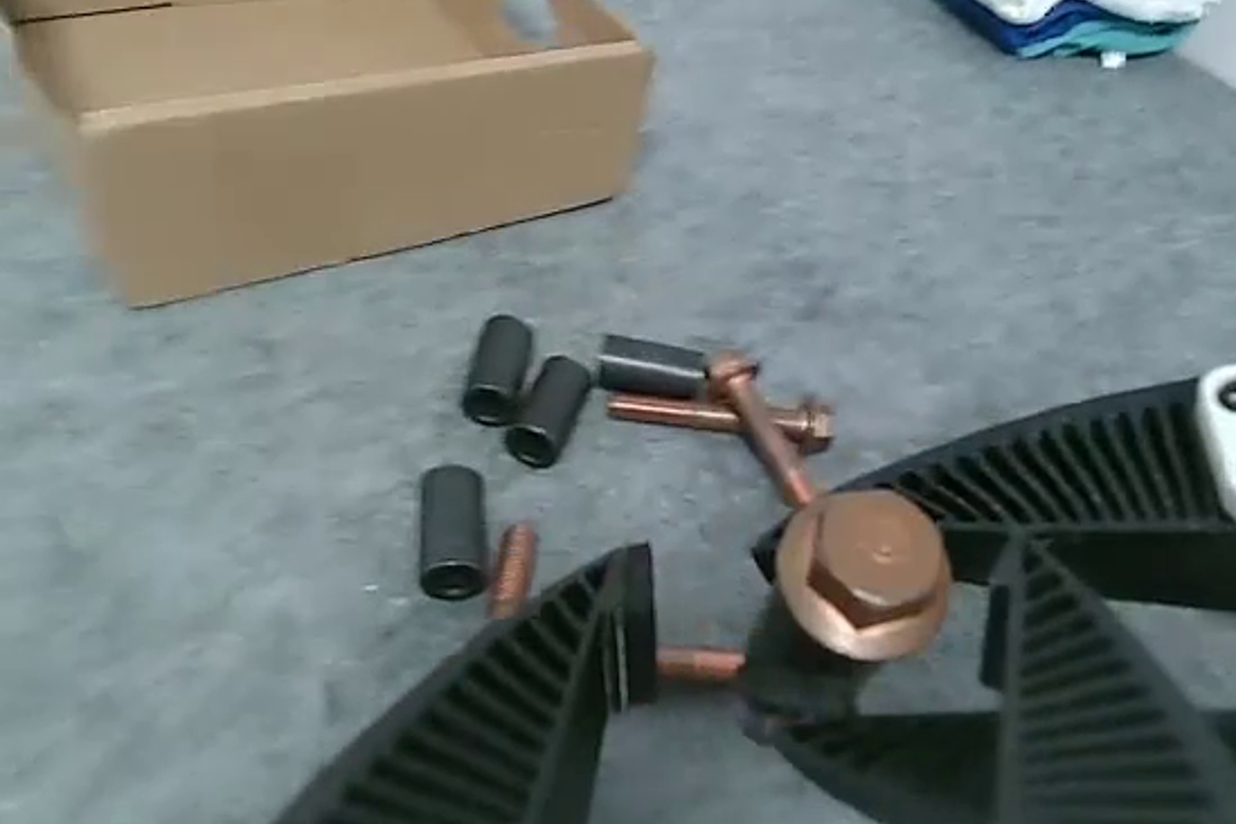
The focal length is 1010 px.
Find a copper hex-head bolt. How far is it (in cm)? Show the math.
Pixel: (863, 566)
Opposite edges: (777, 576), (951, 576)
Size in pixels = 951 - 777 = 174 px
True size ≈ 2.0 cm
Distance = focal length · true size / size in pixels = 1010 · 2.0 / 174 = 11.6 cm
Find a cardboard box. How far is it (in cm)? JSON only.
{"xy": [237, 115], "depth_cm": 28.5}
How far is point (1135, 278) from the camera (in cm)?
46.8
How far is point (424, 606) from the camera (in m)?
0.272
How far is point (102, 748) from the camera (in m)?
0.230
